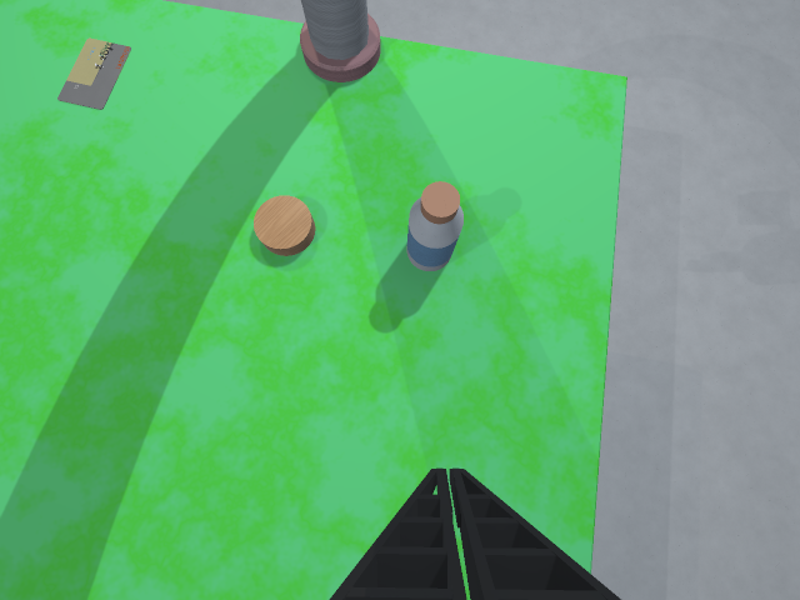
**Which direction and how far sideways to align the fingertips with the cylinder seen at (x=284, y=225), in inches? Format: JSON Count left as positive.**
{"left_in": 5.5}

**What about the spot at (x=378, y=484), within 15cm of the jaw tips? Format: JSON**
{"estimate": false}

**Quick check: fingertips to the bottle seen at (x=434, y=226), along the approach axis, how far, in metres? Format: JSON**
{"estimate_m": 0.199}

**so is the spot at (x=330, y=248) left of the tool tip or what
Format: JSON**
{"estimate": true}

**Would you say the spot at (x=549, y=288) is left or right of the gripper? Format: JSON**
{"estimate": "right"}

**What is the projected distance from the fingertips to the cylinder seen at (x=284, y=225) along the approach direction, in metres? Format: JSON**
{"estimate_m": 0.271}

